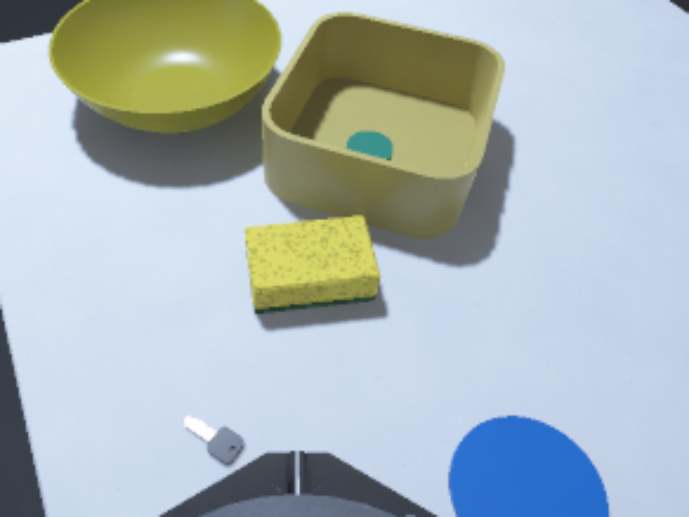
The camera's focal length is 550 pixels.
[INFO] the cylinder at x=371, y=145 relative to gripper: Right by 60 mm, up by 54 mm, forward by 344 mm
[INFO] the spot at x=265, y=286 lateral side vs the fingertips: Left
[INFO] the sponge at x=310, y=265 left/right from fingers: Right by 9 mm
[INFO] gripper centering move for the bin at x=388, y=97: Right by 84 mm, up by 91 mm
[INFO] tool tip to the coaster at x=529, y=496: 237 mm
[INFO] the key at x=218, y=440 lateral displacement from the jaws: Left by 48 mm
[INFO] the spot at x=378, y=173 L/R of the jaws: Right
[INFO] fingertips to the spot at x=581, y=423: 279 mm
